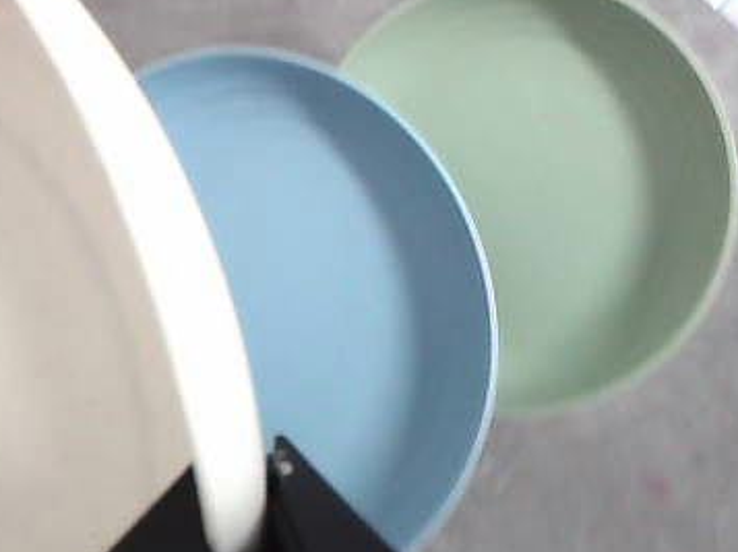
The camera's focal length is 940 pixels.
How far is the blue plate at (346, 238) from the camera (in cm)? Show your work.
Physical size: about 16.5 cm
Edge pixels: (272, 51), (437, 526)
Apparent size = sqrt((437 - 272)^2 + (526 - 51)^2) = 503 px
Distance from the camera = focal length * physical size / apparent size = 940 * 16.5 / 503 = 30.8 cm
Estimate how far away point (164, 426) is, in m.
0.145
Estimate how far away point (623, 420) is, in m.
0.508
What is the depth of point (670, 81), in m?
0.375
